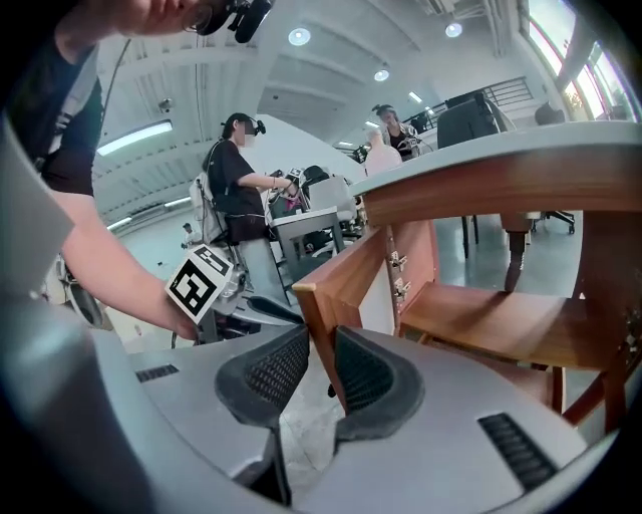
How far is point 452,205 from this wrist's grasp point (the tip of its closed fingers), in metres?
0.246

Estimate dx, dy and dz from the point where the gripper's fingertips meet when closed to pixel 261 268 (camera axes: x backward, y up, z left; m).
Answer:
(-0.708, -0.035, 0.330)

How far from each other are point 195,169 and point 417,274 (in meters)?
4.616

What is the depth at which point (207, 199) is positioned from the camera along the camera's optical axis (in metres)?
0.691

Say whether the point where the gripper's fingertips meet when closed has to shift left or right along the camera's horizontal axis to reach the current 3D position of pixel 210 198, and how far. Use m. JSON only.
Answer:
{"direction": "left", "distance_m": 0.603}

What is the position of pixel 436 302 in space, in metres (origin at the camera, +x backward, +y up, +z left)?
(-0.367, -0.145, -0.337)

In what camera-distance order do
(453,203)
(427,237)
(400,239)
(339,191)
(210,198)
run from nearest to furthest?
(453,203), (400,239), (427,237), (210,198), (339,191)

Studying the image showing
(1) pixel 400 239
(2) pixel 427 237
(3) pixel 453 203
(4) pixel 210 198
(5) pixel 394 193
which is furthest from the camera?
(4) pixel 210 198

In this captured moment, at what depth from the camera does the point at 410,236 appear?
1.320ft

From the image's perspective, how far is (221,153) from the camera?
0.674m

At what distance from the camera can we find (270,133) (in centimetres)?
299.3

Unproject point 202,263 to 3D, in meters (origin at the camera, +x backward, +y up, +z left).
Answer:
(-0.153, -0.013, 0.142)

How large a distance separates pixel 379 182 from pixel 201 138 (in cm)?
353.0

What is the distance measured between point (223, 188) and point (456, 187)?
3.035 feet

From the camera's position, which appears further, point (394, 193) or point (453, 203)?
point (394, 193)

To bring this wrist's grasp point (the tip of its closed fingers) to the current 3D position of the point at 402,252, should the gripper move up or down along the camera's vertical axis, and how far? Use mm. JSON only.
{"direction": "up", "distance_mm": 54}

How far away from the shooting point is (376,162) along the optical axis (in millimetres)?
274

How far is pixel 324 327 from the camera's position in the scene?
0.103m

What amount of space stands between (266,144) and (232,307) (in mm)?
3860

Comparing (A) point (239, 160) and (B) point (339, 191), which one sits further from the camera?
(B) point (339, 191)

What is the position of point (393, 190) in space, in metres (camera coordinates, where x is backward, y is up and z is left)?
(-0.249, 0.114, -0.132)

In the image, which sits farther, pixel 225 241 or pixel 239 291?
pixel 225 241

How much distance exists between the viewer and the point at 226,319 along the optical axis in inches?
6.75

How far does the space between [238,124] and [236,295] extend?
114.5 cm

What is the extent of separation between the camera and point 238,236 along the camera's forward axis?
72.7 centimetres

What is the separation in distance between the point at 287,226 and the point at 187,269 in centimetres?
65.5

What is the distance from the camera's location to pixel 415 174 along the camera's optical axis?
194mm
